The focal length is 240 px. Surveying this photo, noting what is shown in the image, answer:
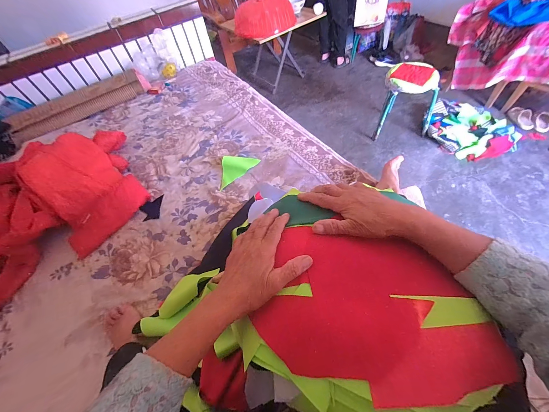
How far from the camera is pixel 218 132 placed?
1020 millimetres

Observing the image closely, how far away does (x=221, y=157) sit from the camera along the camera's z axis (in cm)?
93.5

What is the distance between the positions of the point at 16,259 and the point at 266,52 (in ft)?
7.918

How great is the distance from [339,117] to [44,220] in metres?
1.929

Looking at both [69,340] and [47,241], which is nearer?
[69,340]

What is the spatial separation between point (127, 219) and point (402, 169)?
160.6 cm

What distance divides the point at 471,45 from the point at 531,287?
2.304 meters

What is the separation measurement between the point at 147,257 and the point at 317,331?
59.0 cm

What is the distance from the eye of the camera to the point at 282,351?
271mm

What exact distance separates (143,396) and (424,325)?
28.9 centimetres

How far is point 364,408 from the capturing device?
239mm

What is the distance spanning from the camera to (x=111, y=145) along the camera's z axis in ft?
3.025

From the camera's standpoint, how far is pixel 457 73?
1.906 m

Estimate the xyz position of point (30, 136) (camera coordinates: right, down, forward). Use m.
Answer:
(-1.074, -0.308, 1.034)

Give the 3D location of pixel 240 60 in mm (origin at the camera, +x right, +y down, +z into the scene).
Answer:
(-349, -1472, 2381)

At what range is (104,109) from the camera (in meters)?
1.171

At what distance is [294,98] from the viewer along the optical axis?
7.376ft

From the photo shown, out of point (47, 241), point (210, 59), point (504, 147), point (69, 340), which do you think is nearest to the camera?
point (69, 340)

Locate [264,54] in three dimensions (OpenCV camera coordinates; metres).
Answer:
(-0.095, -1.483, 2.300)

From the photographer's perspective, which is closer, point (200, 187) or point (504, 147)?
point (200, 187)

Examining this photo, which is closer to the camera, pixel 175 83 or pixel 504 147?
pixel 175 83

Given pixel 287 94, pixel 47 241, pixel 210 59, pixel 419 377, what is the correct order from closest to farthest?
pixel 419 377 < pixel 47 241 < pixel 210 59 < pixel 287 94

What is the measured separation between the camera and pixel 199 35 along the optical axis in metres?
1.351
